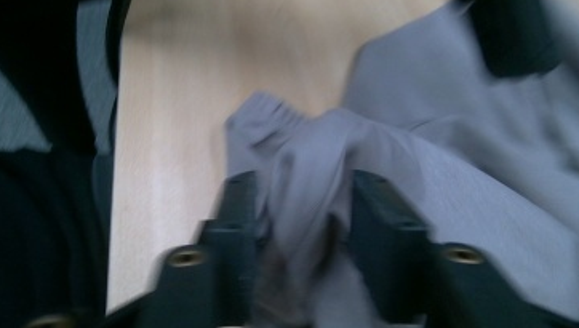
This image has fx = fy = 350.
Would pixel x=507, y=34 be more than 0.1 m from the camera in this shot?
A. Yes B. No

A

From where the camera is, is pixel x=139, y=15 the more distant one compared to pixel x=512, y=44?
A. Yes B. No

A

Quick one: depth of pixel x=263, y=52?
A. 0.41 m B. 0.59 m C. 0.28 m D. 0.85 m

C

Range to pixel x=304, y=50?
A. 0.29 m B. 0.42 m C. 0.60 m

A

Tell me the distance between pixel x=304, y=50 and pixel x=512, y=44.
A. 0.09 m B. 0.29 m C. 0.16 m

C

